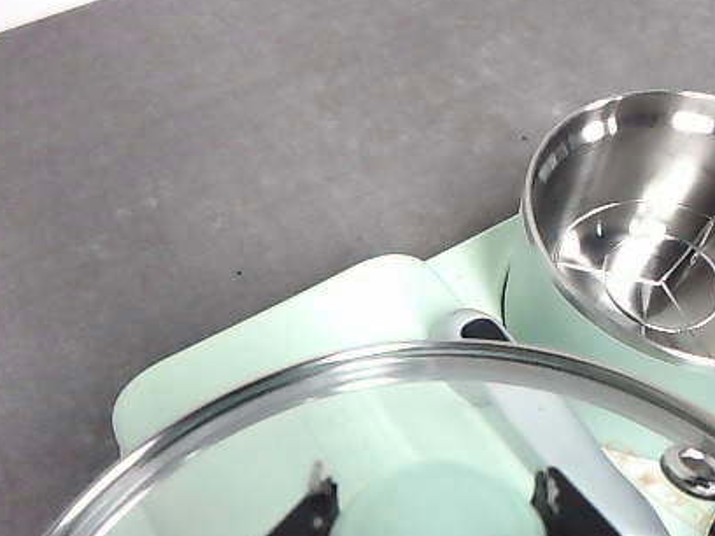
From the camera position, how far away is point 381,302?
0.379 m

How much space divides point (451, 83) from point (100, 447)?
35.4 centimetres

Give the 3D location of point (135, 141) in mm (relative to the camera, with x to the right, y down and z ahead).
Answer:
(-150, -86, 569)

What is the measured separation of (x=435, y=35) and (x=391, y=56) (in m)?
0.043

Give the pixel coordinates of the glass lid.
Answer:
(444, 416)

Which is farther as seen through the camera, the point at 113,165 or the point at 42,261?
the point at 113,165

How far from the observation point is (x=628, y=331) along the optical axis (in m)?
0.305

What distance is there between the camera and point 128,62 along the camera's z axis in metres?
0.616

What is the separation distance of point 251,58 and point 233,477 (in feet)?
1.244

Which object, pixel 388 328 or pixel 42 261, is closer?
pixel 388 328

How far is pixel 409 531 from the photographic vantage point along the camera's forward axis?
0.329ft

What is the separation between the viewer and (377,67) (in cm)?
61.4

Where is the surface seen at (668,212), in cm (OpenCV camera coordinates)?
(16.0, -2.9, 39.9)

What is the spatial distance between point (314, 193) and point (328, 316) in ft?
0.589

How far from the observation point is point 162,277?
0.501 meters

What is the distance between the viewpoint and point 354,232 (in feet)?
1.704

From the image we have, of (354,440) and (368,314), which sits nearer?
(354,440)

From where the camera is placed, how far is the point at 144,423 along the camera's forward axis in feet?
1.136
